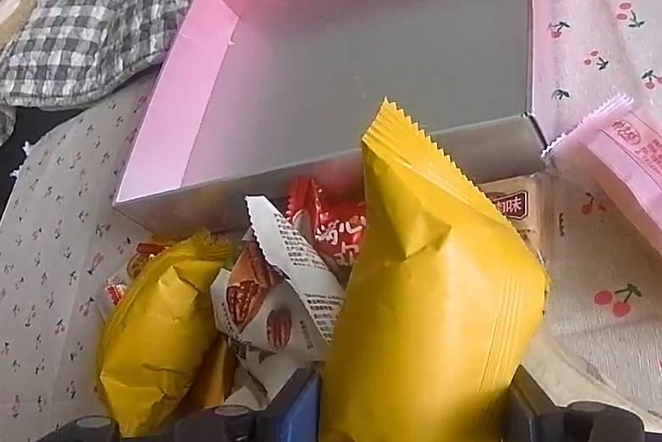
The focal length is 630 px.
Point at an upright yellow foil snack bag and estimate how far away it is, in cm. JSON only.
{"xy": [431, 322], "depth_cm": 12.4}
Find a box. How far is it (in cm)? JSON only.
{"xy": [363, 59], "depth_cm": 35.8}
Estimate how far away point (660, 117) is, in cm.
25.3
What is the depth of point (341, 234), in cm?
26.5
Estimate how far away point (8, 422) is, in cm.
38.0
